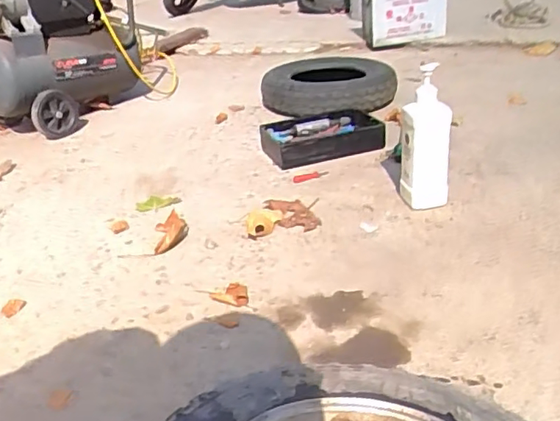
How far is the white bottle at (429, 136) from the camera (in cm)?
110.5
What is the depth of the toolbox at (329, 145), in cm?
147.0
